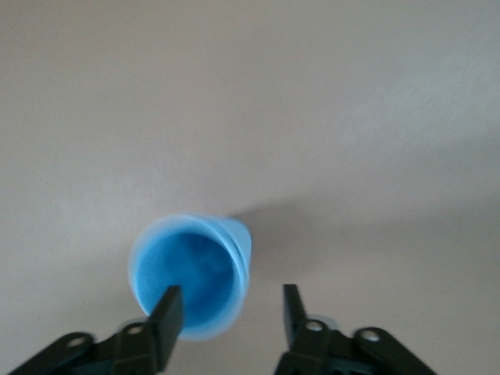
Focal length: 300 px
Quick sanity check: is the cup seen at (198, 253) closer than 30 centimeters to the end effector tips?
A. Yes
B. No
A
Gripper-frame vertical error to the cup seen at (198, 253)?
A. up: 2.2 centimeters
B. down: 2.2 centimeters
B
